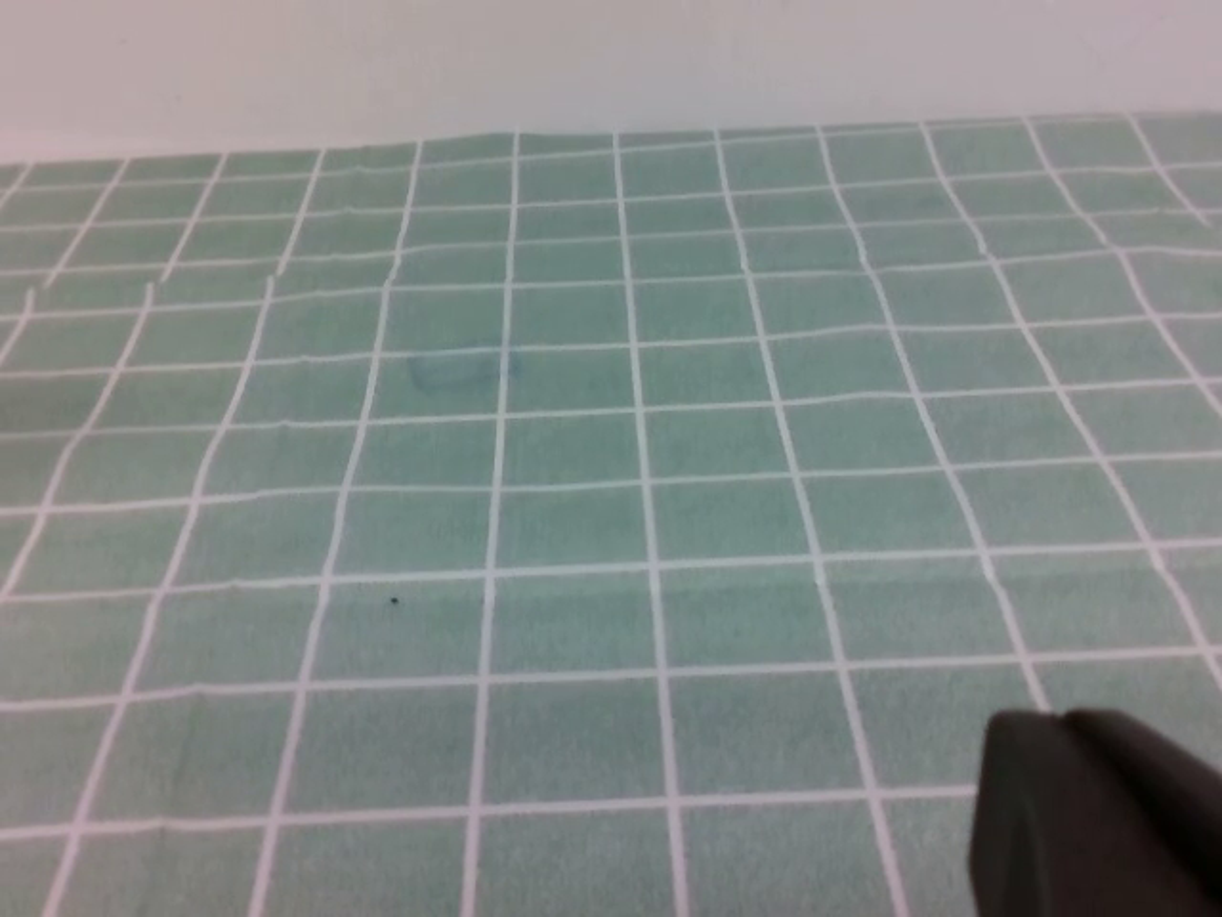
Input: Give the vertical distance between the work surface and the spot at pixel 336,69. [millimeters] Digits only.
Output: 38
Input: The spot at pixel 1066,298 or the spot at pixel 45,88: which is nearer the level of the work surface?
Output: spot at pixel 1066,298
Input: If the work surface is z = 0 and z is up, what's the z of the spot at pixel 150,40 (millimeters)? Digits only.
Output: 55
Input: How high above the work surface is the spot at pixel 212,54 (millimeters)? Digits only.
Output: 47
